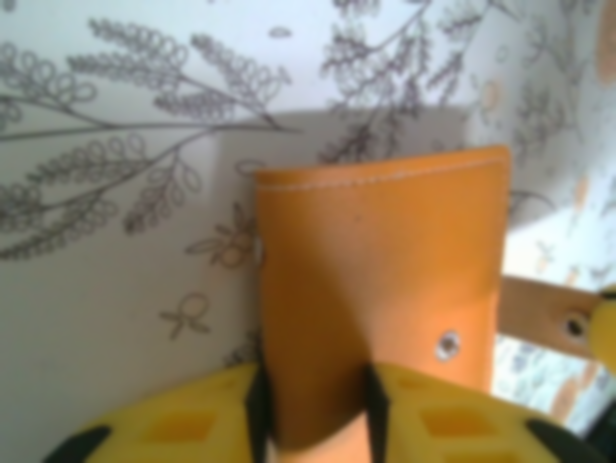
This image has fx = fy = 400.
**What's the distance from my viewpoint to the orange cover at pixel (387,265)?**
Around 0.088 m

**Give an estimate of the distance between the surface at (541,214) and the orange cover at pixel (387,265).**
Around 0.112 m

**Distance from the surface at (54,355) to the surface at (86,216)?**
Around 0.025 m

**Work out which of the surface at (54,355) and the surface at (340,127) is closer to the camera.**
The surface at (54,355)

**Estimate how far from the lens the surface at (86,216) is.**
Around 0.066 m

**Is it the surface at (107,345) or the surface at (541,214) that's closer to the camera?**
The surface at (107,345)

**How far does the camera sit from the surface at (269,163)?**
Around 0.084 m

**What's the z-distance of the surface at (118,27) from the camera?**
Around 0.063 m

